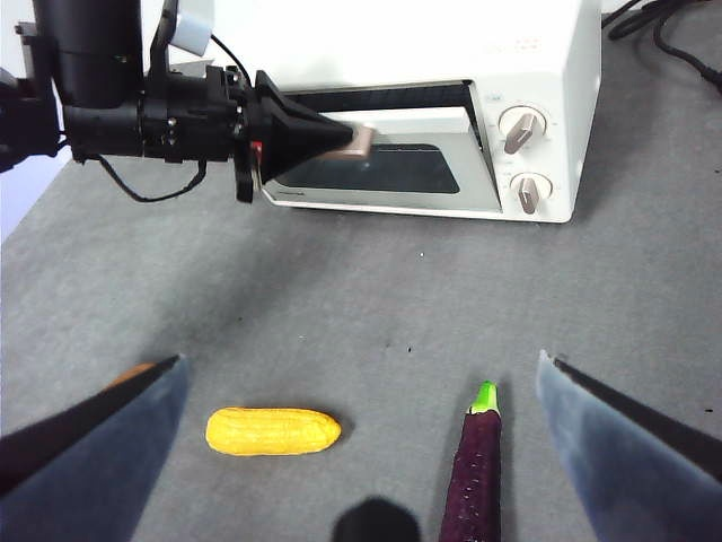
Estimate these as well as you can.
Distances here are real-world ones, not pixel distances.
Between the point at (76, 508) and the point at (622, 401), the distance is 4.1 inches.
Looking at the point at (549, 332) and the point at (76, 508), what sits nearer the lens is the point at (76, 508).
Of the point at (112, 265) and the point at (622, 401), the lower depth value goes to the point at (622, 401).
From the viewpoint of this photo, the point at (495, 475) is 15.4 inches away.
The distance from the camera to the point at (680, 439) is 3.5 inches.
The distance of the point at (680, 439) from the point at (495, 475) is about 13.1 inches.
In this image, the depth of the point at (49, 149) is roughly 14.5 inches.
